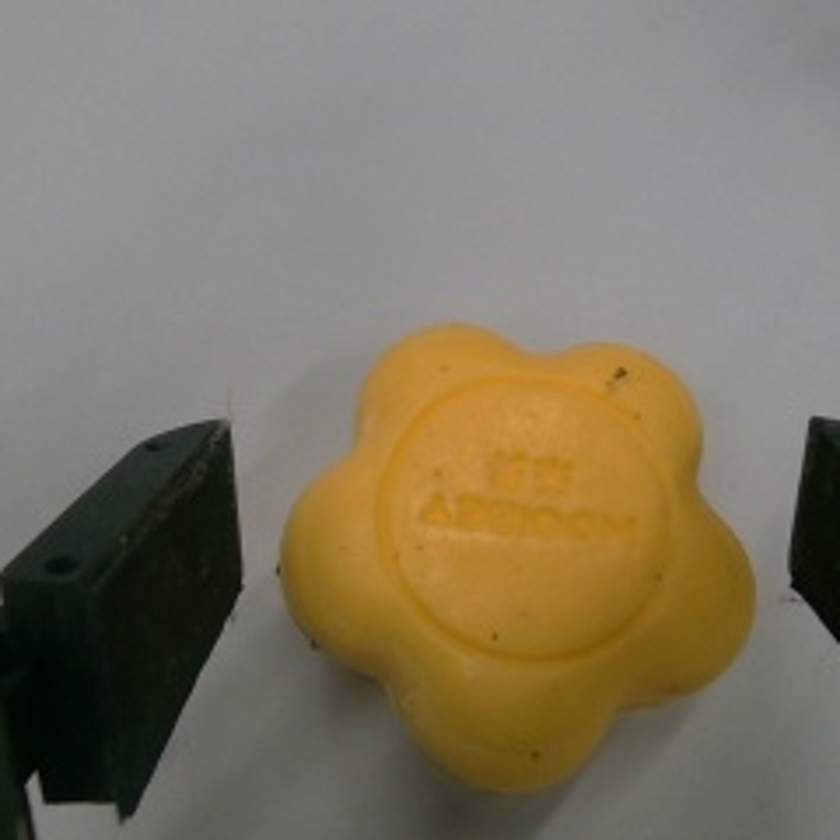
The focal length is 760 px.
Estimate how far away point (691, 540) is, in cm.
10.1
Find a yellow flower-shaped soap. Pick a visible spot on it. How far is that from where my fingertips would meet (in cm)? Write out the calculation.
Where the fingertips would meet: at (502, 470), depth ≈ 11.4 cm
Yellow flower-shaped soap: at (516, 568), depth ≈ 9.6 cm
Ahead = object depth − fingertip depth = 9.6 − 11.4 = -1.8 cm
Right of the fingertips ≈ 0.0 cm
Down from the fingertips ≈ 1.1 cm
Distance = √(ahead² + right² + down²) = √((-1.8)² + 0.0² + 1.1²) = 2.1 cm
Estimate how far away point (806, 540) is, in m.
0.093
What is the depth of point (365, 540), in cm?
9.7
